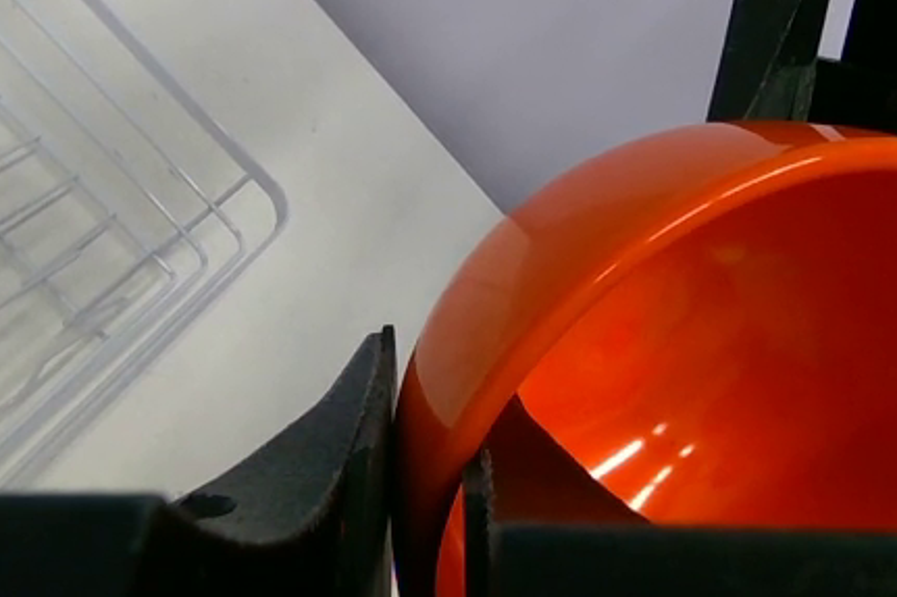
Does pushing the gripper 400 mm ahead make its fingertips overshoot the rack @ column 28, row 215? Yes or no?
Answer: Yes.
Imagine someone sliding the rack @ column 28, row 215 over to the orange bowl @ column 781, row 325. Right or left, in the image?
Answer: right
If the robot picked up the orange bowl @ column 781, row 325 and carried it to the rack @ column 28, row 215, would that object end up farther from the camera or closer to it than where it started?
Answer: farther
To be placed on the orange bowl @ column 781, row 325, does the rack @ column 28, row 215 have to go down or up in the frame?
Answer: down
